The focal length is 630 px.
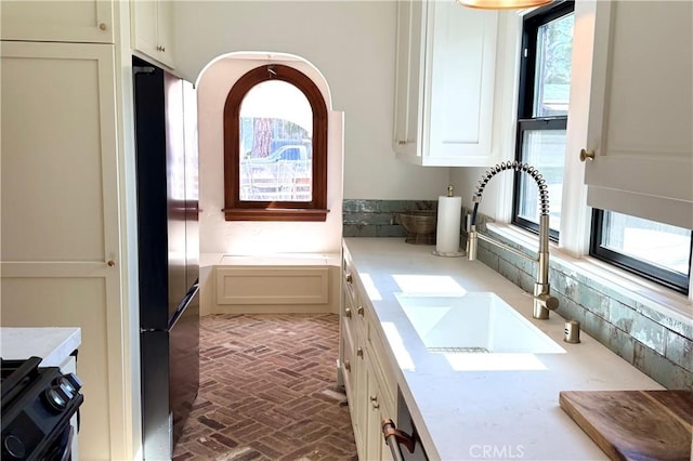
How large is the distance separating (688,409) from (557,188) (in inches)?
55.7

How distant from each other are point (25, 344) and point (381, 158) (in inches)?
96.6

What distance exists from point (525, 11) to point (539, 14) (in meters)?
0.08

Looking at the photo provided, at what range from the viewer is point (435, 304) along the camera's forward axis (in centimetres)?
241

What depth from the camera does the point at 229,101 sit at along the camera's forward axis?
18.8 feet

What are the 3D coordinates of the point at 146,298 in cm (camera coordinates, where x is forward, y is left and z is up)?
(279, 89, -30)

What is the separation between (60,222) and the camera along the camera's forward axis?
104 inches

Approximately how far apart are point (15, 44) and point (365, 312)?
69.2 inches

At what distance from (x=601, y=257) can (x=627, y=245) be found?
12 cm

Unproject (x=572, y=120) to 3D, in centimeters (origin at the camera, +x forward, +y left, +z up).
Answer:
(225, -81, 40)

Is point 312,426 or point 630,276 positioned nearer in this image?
point 630,276

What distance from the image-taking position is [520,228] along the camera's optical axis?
2881 mm

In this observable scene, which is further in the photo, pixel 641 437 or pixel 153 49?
pixel 153 49

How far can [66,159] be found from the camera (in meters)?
2.59

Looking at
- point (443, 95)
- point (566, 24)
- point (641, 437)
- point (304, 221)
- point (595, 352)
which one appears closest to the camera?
point (641, 437)

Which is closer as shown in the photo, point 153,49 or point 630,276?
point 630,276

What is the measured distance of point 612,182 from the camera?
4.21ft

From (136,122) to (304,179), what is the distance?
3385 mm

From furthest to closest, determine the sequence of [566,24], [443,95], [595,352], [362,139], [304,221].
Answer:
1. [304,221]
2. [362,139]
3. [443,95]
4. [566,24]
5. [595,352]

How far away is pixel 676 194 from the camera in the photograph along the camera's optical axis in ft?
3.46

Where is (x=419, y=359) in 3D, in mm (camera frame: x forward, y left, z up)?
(1703, -199, -353)

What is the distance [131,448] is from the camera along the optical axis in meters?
2.82

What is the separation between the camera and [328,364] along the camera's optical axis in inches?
170
